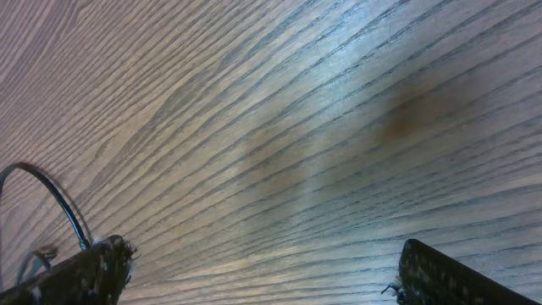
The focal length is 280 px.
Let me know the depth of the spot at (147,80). 0.182 metres
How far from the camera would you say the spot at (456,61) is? 0.119 metres
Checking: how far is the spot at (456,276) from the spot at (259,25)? 0.136 metres
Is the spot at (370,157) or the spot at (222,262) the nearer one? The spot at (370,157)
